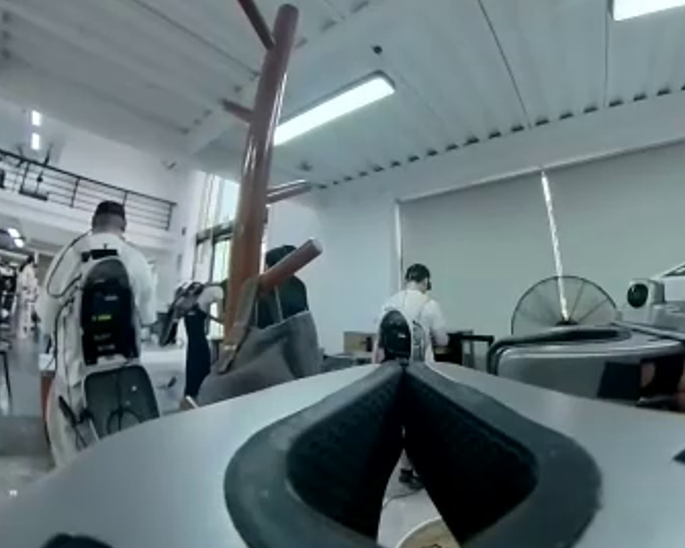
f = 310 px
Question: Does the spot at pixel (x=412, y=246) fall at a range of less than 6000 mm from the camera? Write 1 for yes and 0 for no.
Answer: 1

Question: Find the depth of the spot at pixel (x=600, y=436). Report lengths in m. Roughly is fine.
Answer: Approximately 0.06 m

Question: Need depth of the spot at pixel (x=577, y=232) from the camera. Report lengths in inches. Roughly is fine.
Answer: Approximately 93 in

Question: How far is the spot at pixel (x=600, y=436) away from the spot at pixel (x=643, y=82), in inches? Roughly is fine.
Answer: Approximately 123 in

